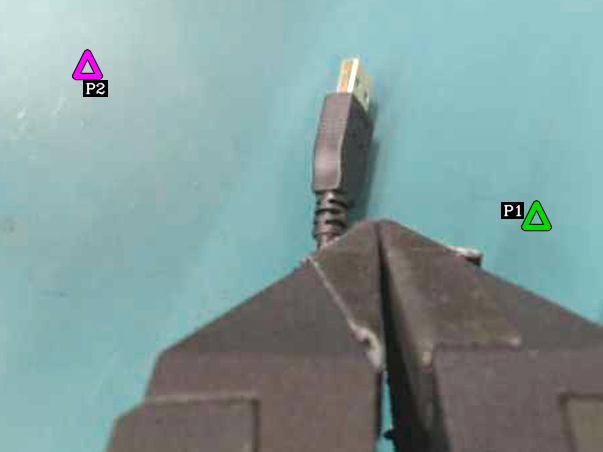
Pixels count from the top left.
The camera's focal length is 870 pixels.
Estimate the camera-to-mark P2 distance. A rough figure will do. 23 centimeters
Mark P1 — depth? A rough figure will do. 22 centimeters
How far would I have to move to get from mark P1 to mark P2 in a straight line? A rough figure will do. 12 centimeters
